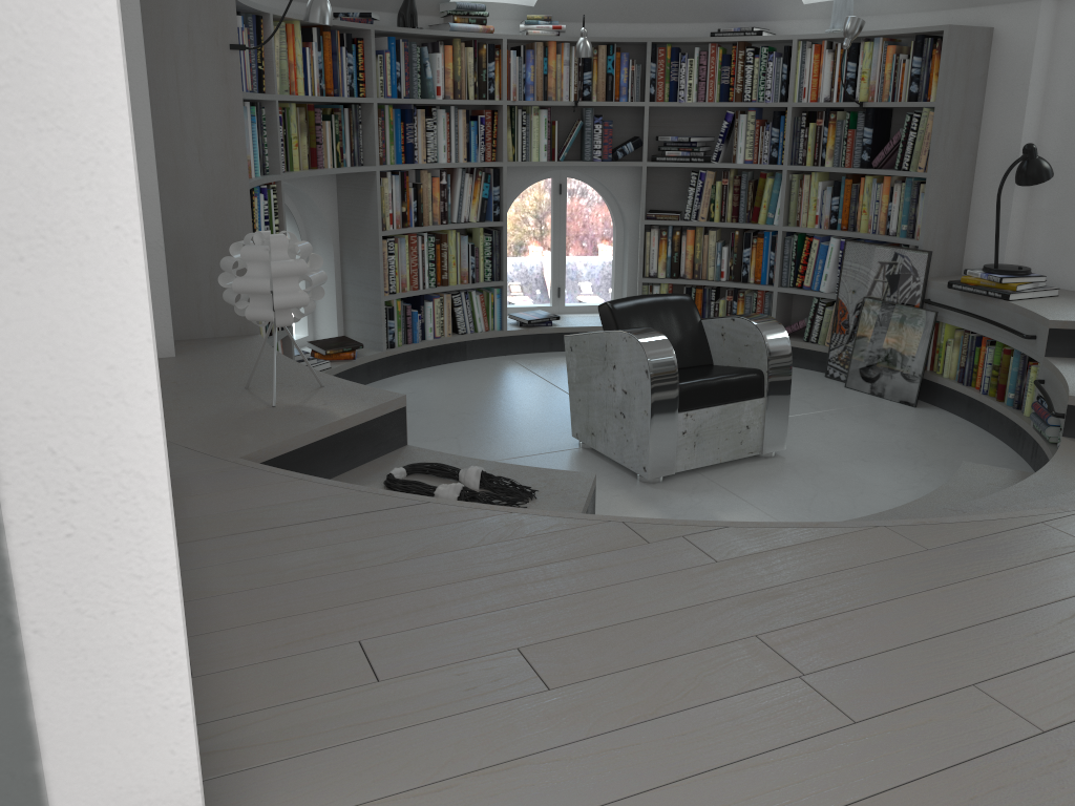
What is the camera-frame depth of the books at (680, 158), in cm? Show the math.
Edges: (651, 158), (710, 158)
True size across the line of sight ≈ 39.7 cm
Apparent size = 710 - 651 = 59 px
Focal length ≈ 930 px
Depth = focal length · true size / apparent size = 930 · 39.7 / 59 = 625.8 cm
